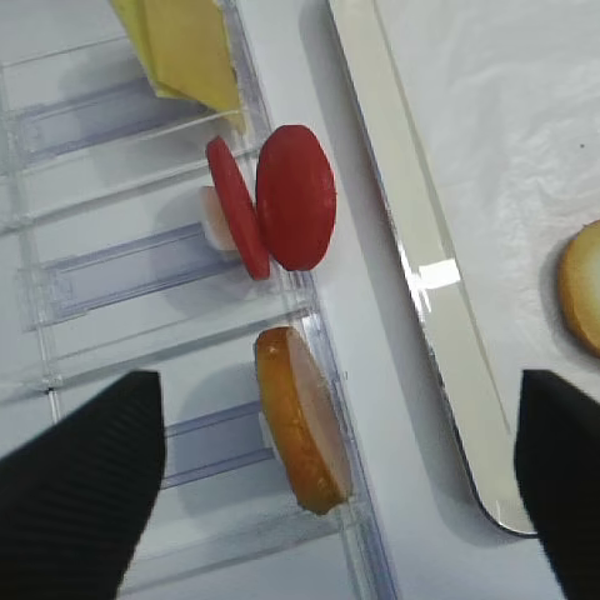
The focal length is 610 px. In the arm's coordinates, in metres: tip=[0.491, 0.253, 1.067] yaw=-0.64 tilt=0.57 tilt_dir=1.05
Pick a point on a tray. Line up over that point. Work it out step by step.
Tray: at (83, 275)
Going straight down, the gripper lands at: (369, 397)
Error right in the image ≈ -0.184 m
Error up in the image ≈ 0.079 m
Image right, in the arm's axes = (cos(yaw), sin(yaw)) = (cos(-0.64), sin(-0.64)) = (0.802, -0.597)
Image up, in the arm's axes = (-sin(yaw), cos(yaw)) = (0.597, 0.802)
Move = error right × image right + error up × image up = -0.184 × (0.802, -0.597) + 0.079 × (0.597, 0.802) = (-0.100, 0.173) m
Goal = tip + move = (0.491, 0.253) + (-0.100, 0.173) = (0.391, 0.426) m
Distance to move = √((-0.100)² + 0.173²) = 0.200 m
Lined up before the move (within 0.02 m)? 0.200 ≥ 0.02, so no
